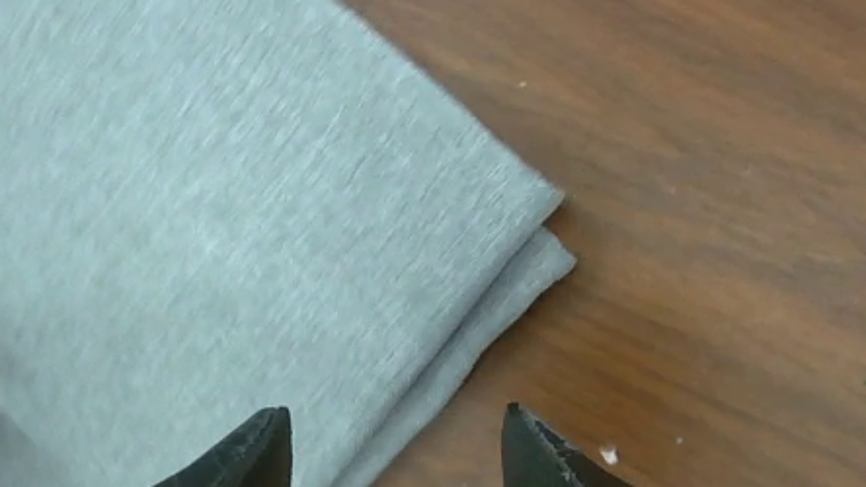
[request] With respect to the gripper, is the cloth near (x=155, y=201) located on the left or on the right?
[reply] left
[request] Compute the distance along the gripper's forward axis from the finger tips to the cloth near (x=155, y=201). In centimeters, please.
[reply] 13.2 centimeters
